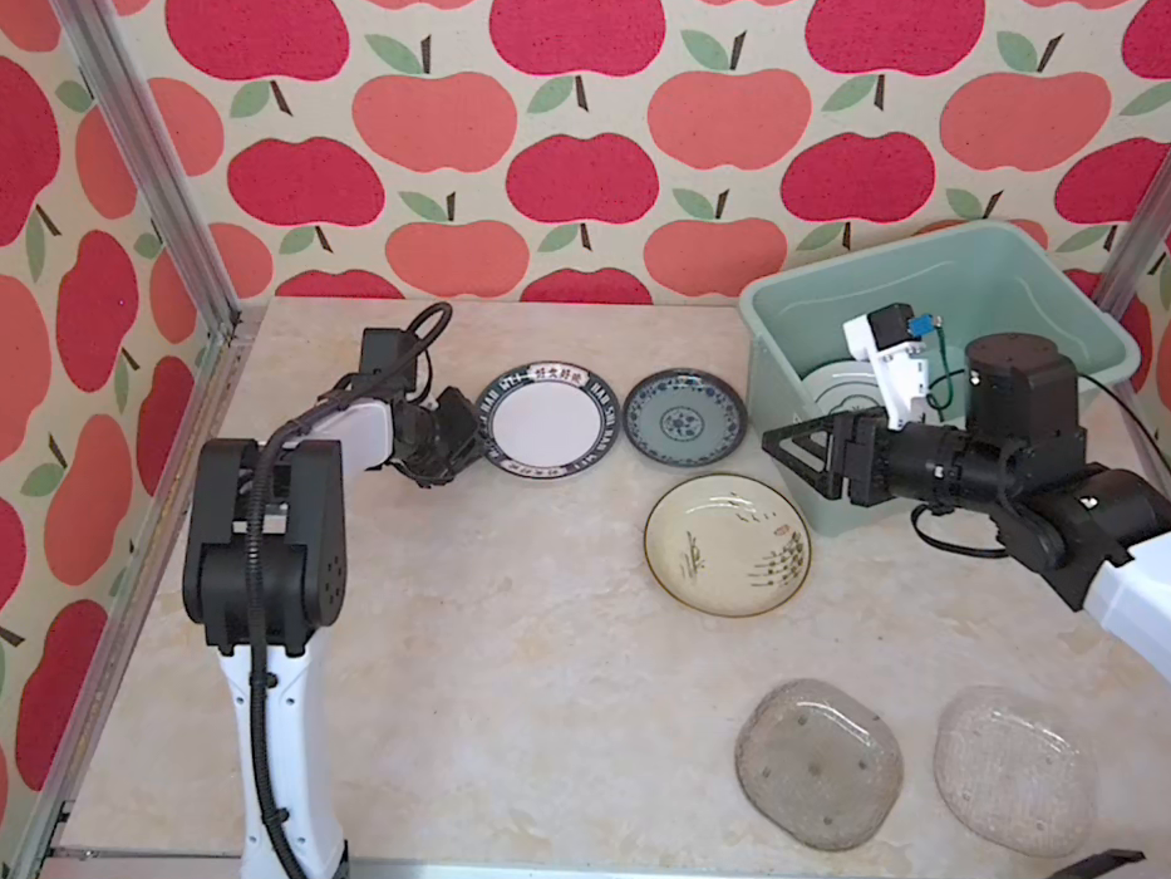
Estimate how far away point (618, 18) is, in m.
0.974
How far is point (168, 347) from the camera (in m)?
1.161
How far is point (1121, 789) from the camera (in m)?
0.847
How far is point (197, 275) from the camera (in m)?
1.195
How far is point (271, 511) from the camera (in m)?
0.654
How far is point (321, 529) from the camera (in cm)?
60.8
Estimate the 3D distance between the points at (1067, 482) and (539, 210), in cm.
73.4
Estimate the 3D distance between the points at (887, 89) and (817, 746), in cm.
71.0
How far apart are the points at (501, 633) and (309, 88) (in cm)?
63.4
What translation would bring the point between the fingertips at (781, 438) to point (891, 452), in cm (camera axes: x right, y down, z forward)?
6.5, 0.6, -8.5
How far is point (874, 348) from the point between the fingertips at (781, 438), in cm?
11.4
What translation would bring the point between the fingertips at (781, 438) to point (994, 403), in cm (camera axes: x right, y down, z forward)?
11.1, -2.9, -15.4
